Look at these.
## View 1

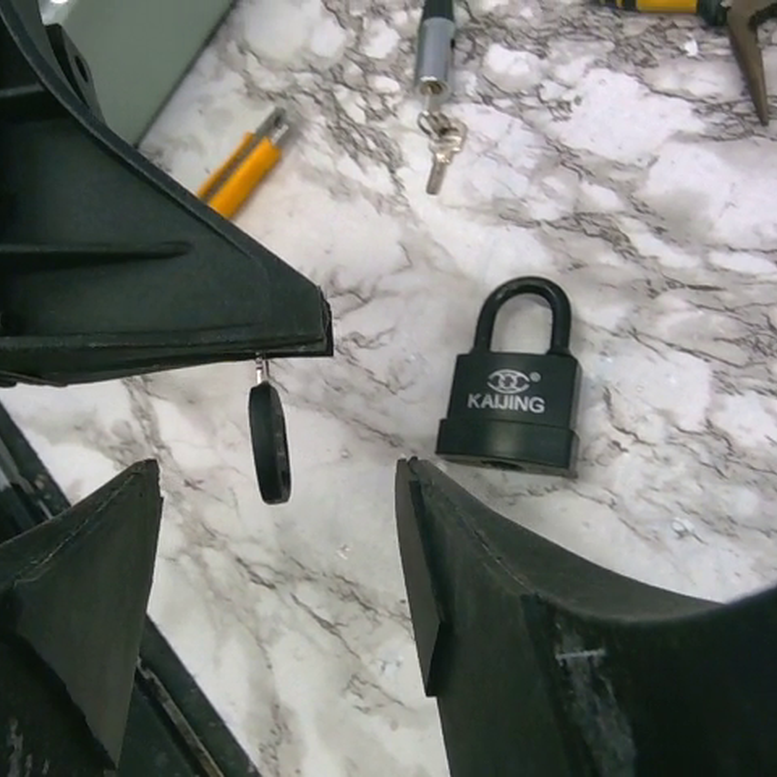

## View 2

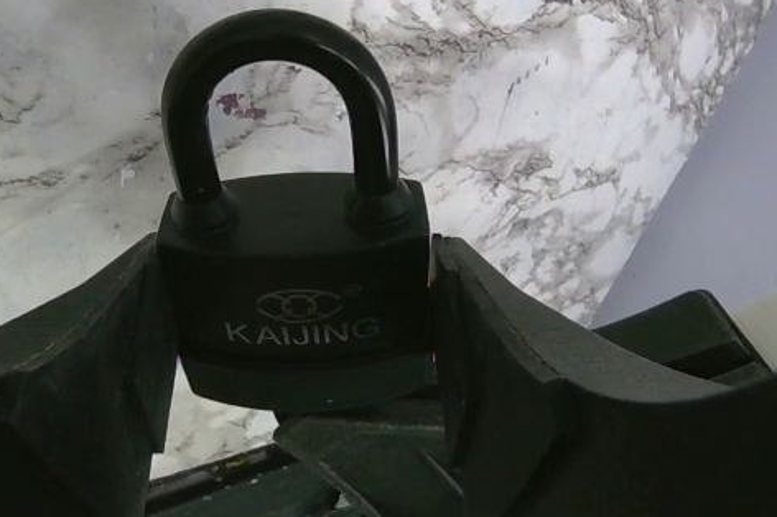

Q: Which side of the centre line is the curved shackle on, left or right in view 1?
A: right
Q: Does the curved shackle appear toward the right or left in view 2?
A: left
